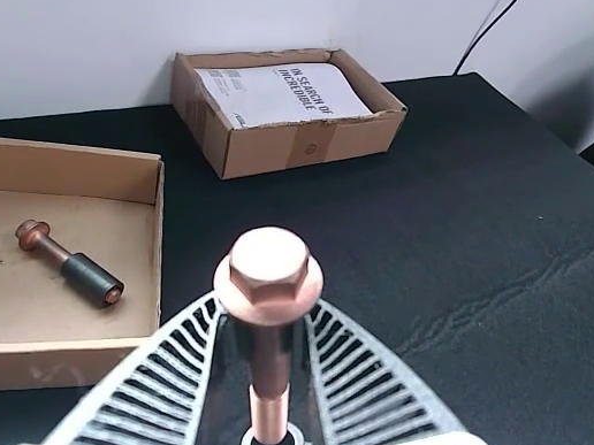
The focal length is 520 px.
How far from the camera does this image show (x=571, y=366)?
378 millimetres

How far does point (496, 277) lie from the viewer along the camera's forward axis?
1.420 feet

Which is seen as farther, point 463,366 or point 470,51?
point 470,51

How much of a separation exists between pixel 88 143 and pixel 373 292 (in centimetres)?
27.3

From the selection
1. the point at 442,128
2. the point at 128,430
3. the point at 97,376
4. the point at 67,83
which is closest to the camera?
the point at 128,430

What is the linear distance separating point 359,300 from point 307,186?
5.21 inches

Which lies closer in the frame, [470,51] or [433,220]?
[433,220]

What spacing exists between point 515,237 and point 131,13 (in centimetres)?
39.0

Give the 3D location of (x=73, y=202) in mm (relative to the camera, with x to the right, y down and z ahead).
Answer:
(-166, -14, 396)

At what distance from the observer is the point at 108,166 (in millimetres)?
395

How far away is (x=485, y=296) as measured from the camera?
16.29 inches

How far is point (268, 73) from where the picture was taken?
20.94 inches

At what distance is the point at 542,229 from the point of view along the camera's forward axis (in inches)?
19.55

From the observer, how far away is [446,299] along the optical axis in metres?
0.403

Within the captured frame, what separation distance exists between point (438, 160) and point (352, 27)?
17.7cm

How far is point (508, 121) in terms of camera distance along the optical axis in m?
0.653

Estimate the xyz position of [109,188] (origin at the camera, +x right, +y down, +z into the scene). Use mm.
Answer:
(-141, -26, 403)

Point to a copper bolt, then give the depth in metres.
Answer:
(268, 275), 0.110 metres
